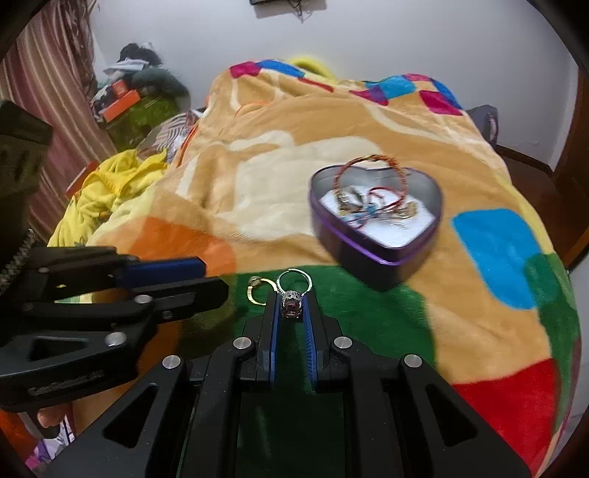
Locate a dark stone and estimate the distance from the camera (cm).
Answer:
(293,303), 12.6 cm

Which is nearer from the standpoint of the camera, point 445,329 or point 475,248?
point 445,329

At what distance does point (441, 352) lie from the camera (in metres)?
0.091

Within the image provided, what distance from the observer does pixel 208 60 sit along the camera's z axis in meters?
1.114

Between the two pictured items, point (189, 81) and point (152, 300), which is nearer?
point (152, 300)

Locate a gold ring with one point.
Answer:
(258, 289)

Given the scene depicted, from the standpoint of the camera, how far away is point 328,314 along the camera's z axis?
127 mm

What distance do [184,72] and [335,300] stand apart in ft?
6.071

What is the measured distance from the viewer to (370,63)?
0.945 meters

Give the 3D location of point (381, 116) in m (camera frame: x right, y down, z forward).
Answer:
(0.129, -0.172, 0.253)

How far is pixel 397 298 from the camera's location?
0.389 feet

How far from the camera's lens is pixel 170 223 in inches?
7.16

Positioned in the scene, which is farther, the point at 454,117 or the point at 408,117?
the point at 454,117

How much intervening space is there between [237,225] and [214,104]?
0.547 metres

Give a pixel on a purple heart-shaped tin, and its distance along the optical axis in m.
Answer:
(376, 217), 0.145 m

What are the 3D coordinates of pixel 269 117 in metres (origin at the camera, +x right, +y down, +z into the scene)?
(-0.025, -0.181, 0.290)

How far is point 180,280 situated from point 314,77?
723 millimetres

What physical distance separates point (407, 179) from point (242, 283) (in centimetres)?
14.7

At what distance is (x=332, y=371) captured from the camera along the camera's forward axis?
6.7 cm

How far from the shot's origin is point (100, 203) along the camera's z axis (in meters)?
0.459
